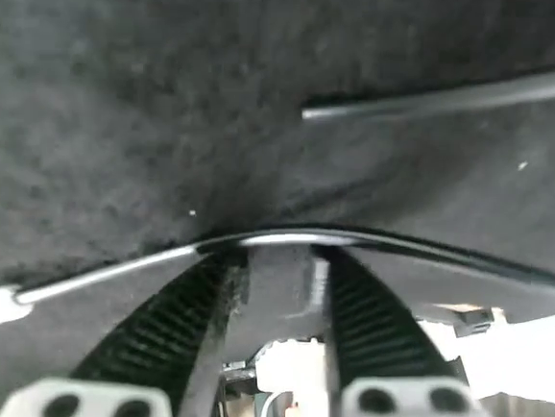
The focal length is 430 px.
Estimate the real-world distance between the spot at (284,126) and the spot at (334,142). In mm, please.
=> 11 mm
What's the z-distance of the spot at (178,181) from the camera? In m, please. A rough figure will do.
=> 0.09 m
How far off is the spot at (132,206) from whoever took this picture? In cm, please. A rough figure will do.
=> 9 cm
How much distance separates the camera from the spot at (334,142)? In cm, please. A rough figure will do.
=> 8 cm
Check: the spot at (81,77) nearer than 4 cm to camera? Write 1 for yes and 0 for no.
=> 0
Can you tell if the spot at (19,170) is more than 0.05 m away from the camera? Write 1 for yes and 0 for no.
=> 1
